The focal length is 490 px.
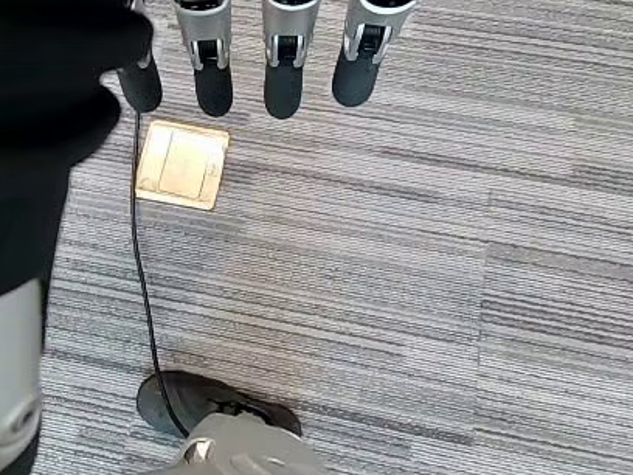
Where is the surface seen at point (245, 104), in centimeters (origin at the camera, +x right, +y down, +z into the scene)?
(-8.8, -16.6, 60.0)

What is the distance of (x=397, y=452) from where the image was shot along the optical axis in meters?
0.571

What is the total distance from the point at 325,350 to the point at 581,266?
308 millimetres

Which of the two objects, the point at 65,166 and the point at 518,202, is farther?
the point at 518,202

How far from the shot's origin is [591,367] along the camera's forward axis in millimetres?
606

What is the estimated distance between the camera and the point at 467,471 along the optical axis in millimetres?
579

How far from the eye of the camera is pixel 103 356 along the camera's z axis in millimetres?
543

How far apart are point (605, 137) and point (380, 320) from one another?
1.138 ft

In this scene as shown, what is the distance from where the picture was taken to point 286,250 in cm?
57.9

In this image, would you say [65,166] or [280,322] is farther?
[280,322]

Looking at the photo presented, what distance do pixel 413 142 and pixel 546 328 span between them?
0.257 metres

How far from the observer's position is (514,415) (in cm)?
59.1

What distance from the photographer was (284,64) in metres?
0.177

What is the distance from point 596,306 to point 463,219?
0.568 feet

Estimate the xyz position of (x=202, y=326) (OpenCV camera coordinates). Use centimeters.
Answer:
(-13.2, 10.3, 55.8)

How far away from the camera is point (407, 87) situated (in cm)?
62.0

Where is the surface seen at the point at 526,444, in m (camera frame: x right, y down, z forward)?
(0.224, 0.225, 0.589)

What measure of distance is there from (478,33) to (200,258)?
1.453 ft

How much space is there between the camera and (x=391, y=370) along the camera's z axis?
57.8 centimetres

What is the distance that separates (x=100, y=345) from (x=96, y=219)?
0.149 metres

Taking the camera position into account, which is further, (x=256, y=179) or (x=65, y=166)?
(x=256, y=179)
